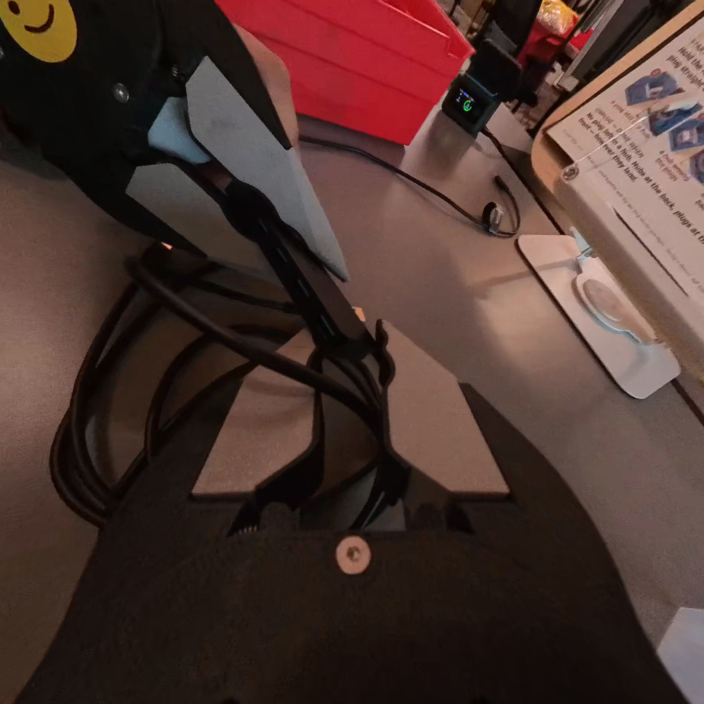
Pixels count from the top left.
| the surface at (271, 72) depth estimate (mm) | 143 |
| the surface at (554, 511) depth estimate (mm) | 60 |
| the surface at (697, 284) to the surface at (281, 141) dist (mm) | 311 |
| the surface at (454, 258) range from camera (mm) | 301 |
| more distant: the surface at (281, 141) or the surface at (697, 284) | surface at (697, 284) |
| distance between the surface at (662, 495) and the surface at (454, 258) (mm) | 275 |
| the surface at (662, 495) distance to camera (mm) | 252 |
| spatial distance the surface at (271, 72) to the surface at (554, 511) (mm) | 204 |
